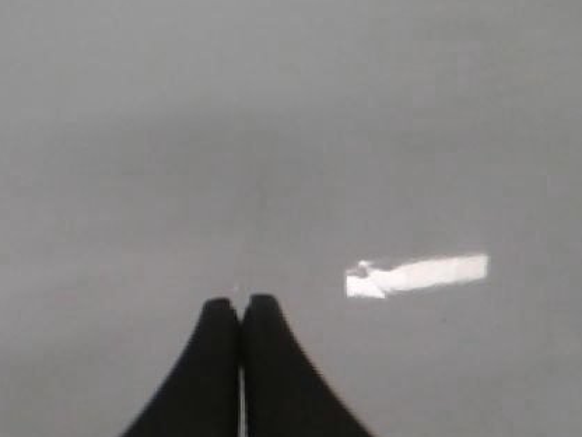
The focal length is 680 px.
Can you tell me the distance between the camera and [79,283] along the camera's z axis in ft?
0.69

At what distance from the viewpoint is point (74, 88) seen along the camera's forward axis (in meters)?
0.21

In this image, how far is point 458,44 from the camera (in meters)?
0.20

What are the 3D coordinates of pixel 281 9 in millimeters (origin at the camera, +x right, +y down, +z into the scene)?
(-3, -63, 203)

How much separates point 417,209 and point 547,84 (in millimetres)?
51

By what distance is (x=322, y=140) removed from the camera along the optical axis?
0.20 meters

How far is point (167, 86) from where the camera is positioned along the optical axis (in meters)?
0.21

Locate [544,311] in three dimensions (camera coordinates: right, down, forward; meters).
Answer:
(0.071, 0.026, 0.202)

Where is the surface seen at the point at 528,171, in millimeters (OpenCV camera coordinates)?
(67, -14, 200)

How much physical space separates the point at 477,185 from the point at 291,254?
5.7 centimetres

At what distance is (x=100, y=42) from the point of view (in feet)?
0.68

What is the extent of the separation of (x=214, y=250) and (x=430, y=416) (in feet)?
0.26

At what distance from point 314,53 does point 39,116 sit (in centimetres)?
8.8

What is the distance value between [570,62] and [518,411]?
0.10 metres

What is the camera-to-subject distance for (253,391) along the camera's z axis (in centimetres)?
8.6

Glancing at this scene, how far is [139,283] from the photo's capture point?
8.26 inches

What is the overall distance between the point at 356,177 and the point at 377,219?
14mm

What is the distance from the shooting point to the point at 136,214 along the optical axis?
208 mm
